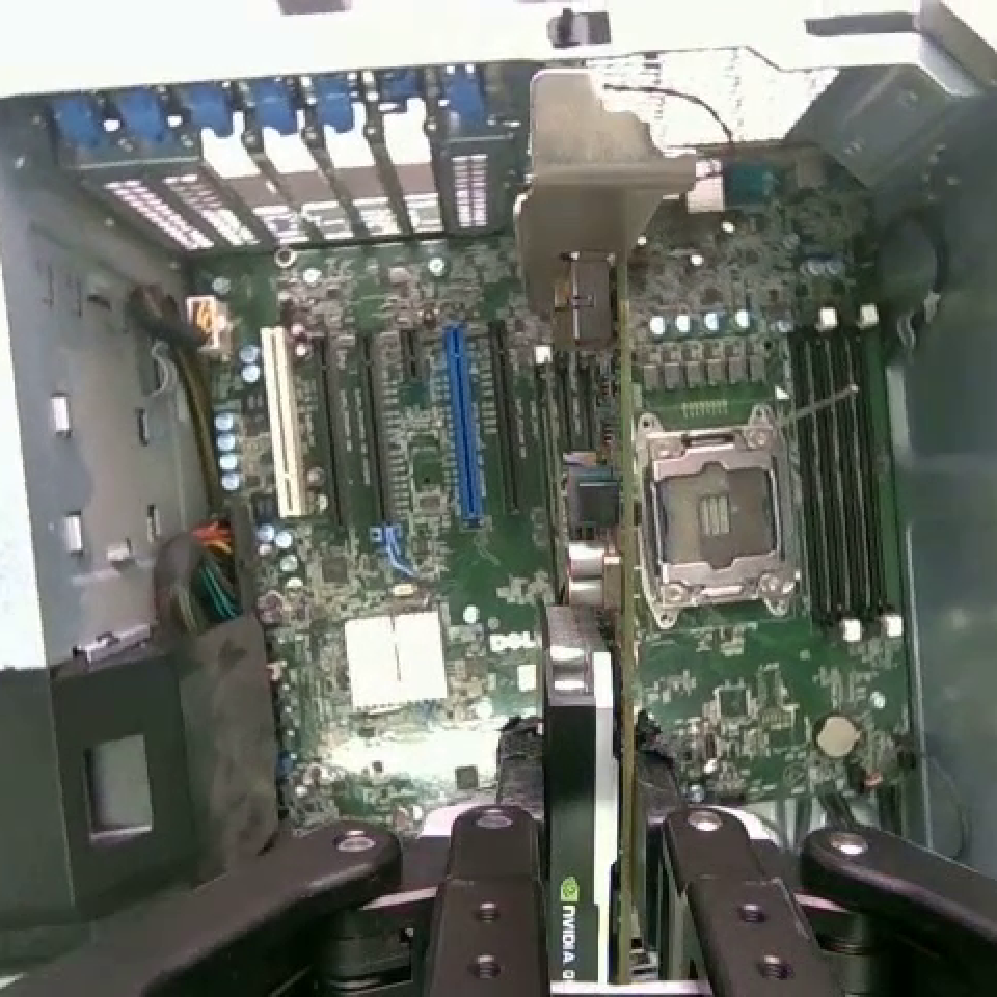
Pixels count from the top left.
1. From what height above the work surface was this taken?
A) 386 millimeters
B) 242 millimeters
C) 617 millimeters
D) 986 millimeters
B
